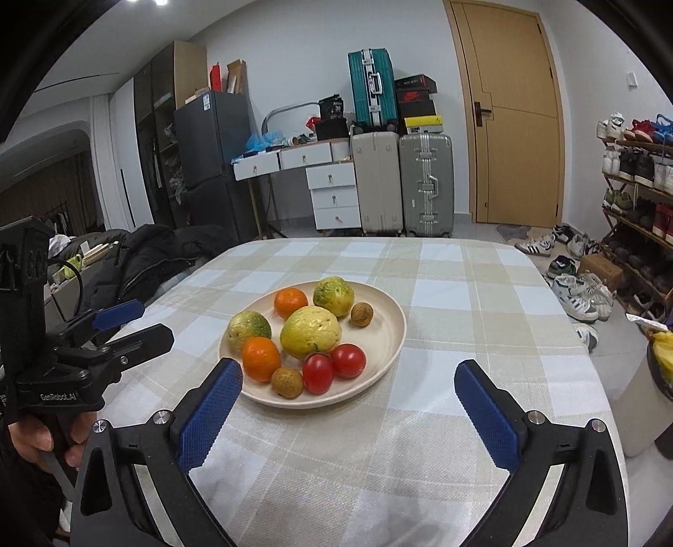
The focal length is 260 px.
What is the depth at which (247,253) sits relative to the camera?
0.579 meters

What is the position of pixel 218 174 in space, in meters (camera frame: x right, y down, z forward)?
(-1.125, -1.013, 1.872)

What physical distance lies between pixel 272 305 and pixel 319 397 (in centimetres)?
16.1

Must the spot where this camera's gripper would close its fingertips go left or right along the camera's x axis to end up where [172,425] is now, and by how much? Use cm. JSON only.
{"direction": "left", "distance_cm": 5.5}

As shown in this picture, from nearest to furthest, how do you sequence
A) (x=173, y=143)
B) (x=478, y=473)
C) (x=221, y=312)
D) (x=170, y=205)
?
1. (x=478, y=473)
2. (x=221, y=312)
3. (x=173, y=143)
4. (x=170, y=205)

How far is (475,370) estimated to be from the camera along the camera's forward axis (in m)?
0.094

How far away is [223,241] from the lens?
977mm

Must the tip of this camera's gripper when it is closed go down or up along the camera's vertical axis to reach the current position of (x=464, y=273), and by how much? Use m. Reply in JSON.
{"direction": "up", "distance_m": 0.064}

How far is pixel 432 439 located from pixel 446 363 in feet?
0.275

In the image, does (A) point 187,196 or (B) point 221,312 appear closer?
(B) point 221,312

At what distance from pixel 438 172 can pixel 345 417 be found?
176.5cm

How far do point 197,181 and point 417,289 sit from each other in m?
2.429

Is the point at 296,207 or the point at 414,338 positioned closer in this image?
the point at 414,338

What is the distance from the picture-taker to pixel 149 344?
13.1 centimetres

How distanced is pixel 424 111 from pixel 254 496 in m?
2.415

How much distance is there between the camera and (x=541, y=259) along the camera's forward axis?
1.295 metres

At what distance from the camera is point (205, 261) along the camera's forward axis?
860mm

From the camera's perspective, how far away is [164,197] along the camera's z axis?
222.5cm

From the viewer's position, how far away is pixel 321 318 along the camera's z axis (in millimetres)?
228

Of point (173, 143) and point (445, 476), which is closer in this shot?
point (445, 476)

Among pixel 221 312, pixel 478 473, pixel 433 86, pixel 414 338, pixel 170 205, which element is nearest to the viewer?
pixel 478 473

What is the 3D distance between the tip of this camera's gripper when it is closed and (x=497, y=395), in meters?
0.075

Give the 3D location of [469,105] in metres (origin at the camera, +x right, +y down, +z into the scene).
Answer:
(1.035, -1.578, 1.595)

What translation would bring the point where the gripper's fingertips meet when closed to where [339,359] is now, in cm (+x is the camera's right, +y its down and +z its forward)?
(-0.8, 2.2, 8.7)

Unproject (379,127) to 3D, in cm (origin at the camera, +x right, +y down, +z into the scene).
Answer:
(25.5, -134.2, 179.9)

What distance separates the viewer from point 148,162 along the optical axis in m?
1.993

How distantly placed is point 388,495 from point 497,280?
1.097ft
